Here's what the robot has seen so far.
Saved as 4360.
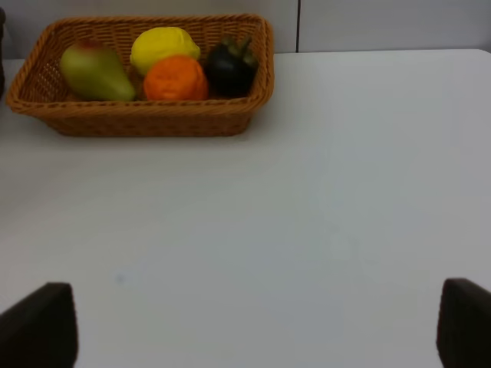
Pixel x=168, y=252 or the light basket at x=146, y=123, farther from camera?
The light basket at x=146, y=123.
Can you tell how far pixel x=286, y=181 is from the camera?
Roughly 19.5 inches.
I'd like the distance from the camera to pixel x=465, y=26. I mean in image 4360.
Roughly 24.9 inches.
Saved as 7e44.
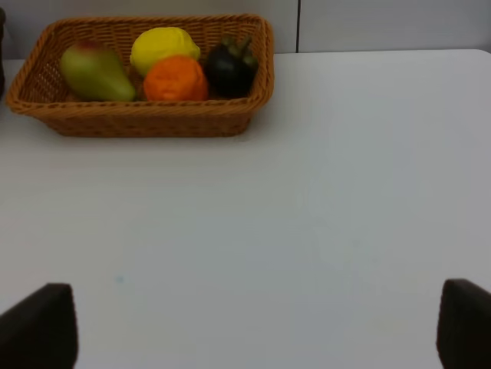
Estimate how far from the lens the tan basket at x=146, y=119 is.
Roughly 20.1 inches.
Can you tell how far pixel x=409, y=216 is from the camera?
Roughly 17.9 inches.
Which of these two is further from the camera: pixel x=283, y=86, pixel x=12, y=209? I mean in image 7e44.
Pixel x=283, y=86.
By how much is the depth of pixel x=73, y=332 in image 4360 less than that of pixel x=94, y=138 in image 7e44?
17.2 inches.
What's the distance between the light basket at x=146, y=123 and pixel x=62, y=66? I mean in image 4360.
Roughly 4.9 inches.
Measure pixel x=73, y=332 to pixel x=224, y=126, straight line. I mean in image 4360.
Roughly 16.6 inches.
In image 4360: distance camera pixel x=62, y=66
Roughly 21.5 inches.
